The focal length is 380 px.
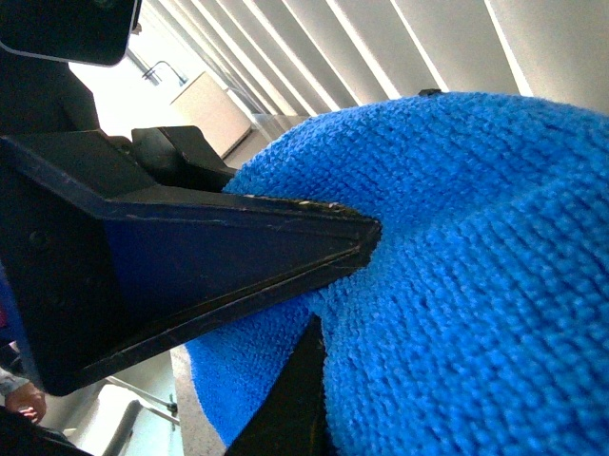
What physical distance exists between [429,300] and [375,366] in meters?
0.015

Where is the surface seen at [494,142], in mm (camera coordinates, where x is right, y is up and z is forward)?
(35, 16, 69)

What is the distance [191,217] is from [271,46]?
2.948ft

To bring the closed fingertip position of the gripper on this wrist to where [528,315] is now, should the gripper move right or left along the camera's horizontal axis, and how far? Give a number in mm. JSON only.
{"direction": "right", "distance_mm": 25}

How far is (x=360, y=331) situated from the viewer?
0.071 metres

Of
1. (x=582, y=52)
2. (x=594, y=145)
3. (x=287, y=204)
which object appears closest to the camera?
(x=594, y=145)

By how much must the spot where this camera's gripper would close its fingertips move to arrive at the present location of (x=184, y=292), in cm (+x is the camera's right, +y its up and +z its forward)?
(-4.0, 0.7, 0.0)

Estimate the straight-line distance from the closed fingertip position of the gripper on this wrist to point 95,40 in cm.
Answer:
10.5

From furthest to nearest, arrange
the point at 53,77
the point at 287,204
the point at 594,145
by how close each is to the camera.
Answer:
the point at 53,77
the point at 287,204
the point at 594,145

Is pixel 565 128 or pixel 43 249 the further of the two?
pixel 43 249

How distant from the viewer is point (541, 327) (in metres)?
0.055

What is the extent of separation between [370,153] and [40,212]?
80 mm

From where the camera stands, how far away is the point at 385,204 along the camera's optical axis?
0.269 ft

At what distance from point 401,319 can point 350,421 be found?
0.019 m

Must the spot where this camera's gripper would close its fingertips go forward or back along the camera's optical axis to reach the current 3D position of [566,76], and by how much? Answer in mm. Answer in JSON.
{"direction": "forward", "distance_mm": 346}

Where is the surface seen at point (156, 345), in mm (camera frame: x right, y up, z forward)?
(-39, -29, 98)

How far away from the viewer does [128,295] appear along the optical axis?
10.7cm

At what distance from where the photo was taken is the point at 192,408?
0.591 metres

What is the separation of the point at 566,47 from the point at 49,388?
549 mm

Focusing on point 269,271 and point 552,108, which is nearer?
point 552,108

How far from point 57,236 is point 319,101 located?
924 mm

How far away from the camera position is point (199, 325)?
0.313 feet

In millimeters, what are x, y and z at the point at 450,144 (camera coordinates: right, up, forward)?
(28, 17, 74)

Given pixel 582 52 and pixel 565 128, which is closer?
pixel 565 128

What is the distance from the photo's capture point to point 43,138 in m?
0.089

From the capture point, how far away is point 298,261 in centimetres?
8.7

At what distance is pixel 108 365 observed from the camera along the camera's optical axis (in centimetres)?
10.0
